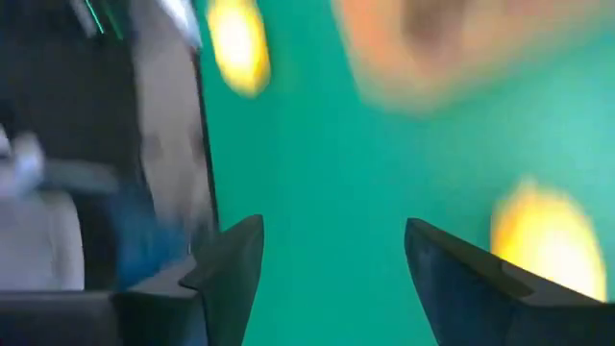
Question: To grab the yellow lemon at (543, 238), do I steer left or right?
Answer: right

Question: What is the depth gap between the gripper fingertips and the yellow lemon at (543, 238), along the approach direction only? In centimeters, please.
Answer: 4.3

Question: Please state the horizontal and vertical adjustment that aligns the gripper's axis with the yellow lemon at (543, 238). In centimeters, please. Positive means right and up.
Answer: (11.1, -3.2)

